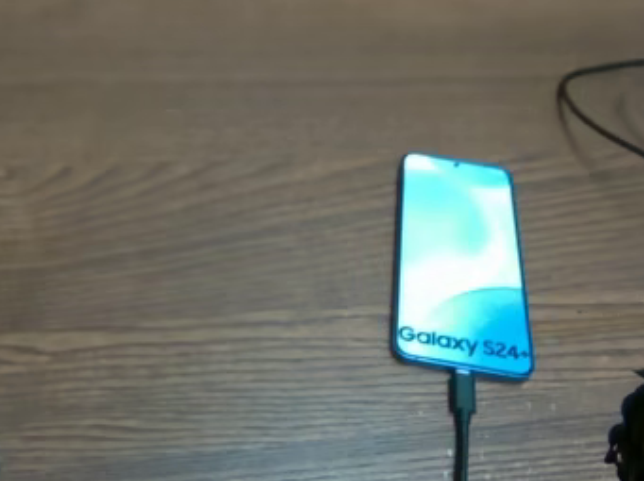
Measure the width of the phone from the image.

7.5 cm

